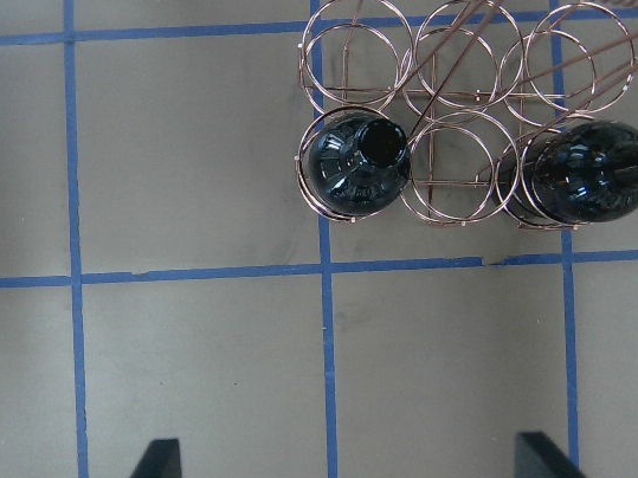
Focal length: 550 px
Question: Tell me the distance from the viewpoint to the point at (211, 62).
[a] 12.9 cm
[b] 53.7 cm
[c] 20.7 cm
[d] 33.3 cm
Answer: b

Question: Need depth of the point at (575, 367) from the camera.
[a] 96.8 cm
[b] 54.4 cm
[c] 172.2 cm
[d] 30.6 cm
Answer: b

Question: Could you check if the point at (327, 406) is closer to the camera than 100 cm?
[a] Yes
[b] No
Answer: a

